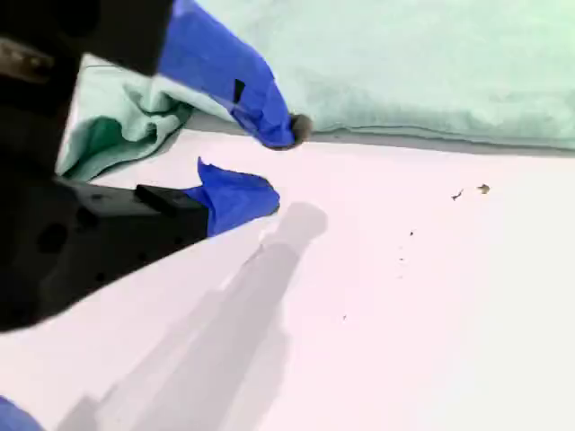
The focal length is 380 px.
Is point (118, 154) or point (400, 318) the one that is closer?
point (400, 318)

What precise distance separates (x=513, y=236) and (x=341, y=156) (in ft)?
0.259

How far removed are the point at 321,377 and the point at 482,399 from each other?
45 millimetres

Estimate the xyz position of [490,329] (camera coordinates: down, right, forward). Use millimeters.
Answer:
(38, 52, 112)

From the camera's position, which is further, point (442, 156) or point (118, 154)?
point (118, 154)

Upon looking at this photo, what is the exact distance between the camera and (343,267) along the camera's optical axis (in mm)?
141

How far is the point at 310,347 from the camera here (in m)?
0.127

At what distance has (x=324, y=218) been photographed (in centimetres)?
15.7

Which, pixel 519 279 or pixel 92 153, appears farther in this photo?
pixel 92 153

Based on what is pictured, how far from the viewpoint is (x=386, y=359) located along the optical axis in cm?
11.7

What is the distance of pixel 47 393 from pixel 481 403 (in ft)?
0.505

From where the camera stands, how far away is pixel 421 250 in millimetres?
134

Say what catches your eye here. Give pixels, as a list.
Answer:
- rumpled sleeve (127, 126)

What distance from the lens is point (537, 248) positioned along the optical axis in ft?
0.398

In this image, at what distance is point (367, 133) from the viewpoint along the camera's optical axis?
179mm

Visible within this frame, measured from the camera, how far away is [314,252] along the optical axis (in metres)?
0.149

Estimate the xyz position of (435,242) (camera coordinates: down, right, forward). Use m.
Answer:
(0.013, 0.044, 0.134)

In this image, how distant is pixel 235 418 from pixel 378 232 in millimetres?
82
